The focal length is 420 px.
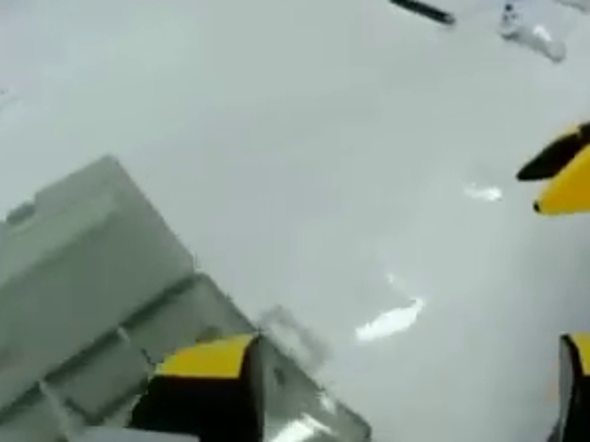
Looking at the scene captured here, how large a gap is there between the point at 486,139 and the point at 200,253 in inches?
10.90

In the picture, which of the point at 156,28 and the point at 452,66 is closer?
the point at 452,66

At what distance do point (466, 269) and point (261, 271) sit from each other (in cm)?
13.7

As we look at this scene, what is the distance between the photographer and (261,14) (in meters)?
0.55

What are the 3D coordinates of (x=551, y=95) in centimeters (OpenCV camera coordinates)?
(30.9, -15.0, 42.5)

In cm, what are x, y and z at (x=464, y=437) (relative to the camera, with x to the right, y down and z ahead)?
(8.2, 12.1, 19.3)

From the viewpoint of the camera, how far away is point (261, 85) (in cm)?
41.7

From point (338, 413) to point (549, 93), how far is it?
45.9 centimetres

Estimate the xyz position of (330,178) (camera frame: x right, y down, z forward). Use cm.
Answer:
(2.8, -3.3, 32.7)

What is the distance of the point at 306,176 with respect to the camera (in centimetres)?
32.8

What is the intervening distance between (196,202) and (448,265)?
18.7 centimetres

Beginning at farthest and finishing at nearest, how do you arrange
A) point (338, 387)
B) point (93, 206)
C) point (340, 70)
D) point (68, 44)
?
point (68, 44), point (340, 70), point (93, 206), point (338, 387)

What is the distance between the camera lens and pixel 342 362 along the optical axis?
22.9 cm

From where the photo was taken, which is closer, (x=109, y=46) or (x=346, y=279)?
(x=346, y=279)

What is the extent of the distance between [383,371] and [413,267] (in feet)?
0.26

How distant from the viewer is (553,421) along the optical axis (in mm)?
189

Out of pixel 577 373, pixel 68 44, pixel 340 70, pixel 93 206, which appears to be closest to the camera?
pixel 577 373

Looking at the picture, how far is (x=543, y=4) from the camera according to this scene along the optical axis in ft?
2.29

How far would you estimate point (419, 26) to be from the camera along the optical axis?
1.787ft

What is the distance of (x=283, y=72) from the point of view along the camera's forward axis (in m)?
0.44

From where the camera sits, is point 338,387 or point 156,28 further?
point 156,28

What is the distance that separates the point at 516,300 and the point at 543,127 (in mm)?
234

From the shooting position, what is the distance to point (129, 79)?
1.398 ft
